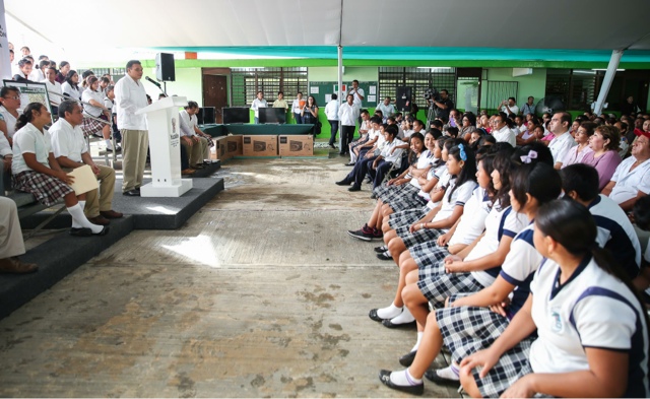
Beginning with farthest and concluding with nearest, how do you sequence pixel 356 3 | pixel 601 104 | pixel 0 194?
pixel 601 104 → pixel 356 3 → pixel 0 194

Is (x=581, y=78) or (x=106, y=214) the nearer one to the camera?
(x=106, y=214)

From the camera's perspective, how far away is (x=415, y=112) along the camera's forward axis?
10.2 meters

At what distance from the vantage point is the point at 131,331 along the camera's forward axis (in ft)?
7.39

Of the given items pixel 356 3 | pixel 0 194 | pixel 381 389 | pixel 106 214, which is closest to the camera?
pixel 381 389

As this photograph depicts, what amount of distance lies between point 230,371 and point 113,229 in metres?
2.06

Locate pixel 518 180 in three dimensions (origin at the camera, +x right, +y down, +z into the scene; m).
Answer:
(0.66, -0.07, 1.66)

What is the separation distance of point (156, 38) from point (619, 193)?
307 inches

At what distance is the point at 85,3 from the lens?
290 inches

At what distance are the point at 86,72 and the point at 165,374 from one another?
6113 millimetres

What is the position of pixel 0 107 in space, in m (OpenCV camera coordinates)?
(-2.48, -0.71, 3.70)

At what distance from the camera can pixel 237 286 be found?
279 cm

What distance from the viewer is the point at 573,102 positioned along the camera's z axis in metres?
13.3

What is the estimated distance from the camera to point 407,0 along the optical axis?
7.09 m

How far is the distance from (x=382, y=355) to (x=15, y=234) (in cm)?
201

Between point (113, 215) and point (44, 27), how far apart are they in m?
6.32

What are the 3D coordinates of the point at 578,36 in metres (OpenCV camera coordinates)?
(4.22, -2.72, 8.07)

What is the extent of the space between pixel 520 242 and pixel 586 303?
43 centimetres

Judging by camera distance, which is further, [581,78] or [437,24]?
[581,78]

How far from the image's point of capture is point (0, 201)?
2.51m

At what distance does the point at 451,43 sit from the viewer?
28.1 feet

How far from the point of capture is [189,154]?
659cm
